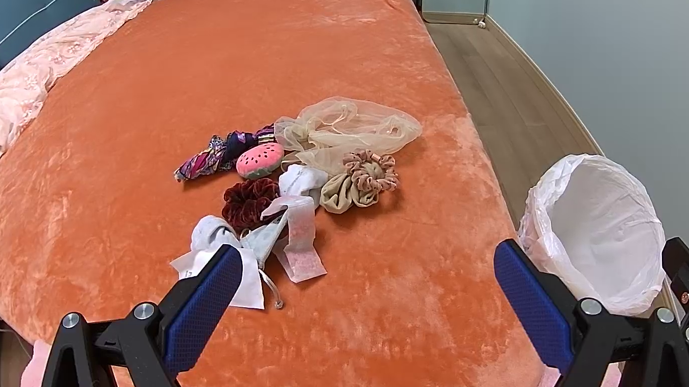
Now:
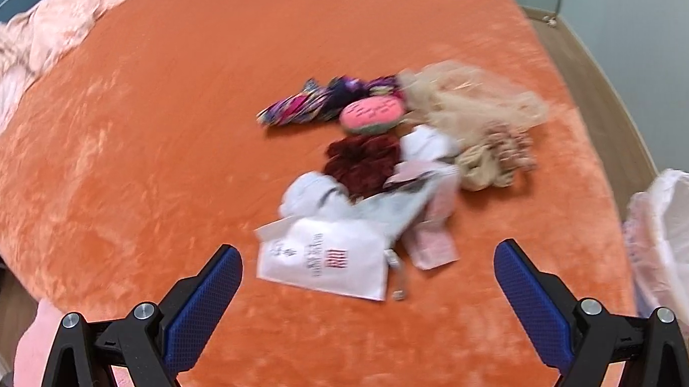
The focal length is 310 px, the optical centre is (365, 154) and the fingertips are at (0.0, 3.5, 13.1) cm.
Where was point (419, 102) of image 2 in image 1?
[291, 144]
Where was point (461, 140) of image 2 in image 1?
[327, 172]
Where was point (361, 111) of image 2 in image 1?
[248, 159]
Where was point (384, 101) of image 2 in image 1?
[266, 147]
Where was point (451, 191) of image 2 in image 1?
[305, 218]
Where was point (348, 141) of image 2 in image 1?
[238, 186]
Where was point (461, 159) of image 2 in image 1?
[323, 189]
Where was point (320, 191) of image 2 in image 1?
[210, 229]
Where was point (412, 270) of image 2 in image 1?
[289, 283]
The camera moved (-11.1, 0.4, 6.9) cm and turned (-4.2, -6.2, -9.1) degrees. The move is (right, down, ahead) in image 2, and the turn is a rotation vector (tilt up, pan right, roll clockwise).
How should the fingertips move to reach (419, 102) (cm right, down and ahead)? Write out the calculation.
In image 1: (291, 144)
Lens distortion: small
With the camera's turn undone = (291, 144) rotated by (4.2, 6.2, 9.1) degrees = (329, 113)
Disparity in x = 329 - 419 = -90 px
Pixels from centre = 329 - 365 = -36 px
Depth = (focal length · move right - pixels from centre · move ahead) / disparity = (310 · (-11.1) - (-36) · 6.9) / (-90) = (-3441 - (-248.4)) / (-90) = -3192.6 / (-90) = 35.5 cm
Right of the camera ≈ 6.2 cm
Down from the camera ≈ -6.1 cm
From the fingertips = (right, down, depth) - fingertips = (6.2, -6.1, 35.5) - (0.0, 3.5, 13.1) = (6.2, -9.6, 22.4) cm
Would the fingertips close on that exact spot? no
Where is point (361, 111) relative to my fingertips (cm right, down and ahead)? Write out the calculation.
In image 1: (248, 159)
Lens distortion: too large to triangulate
Depth by eye ≈ 35.4 cm
Right of the camera = (x - centre x) · depth / focal length = (361 - 365) · 35.4 / 310 = -0.5 cm
Down from the camera = (y - centre y) · depth / focal length = (111 - 154) · 35.4 / 310 = -4.9 cm
From the fingertips = (right, down, depth) - fingertips = (-0.5, -4.9, 35.4) - (0.0, 3.5, 13.1) = (-0.5, -8.4, 22.3) cm
Would the fingertips close on that exact spot? no
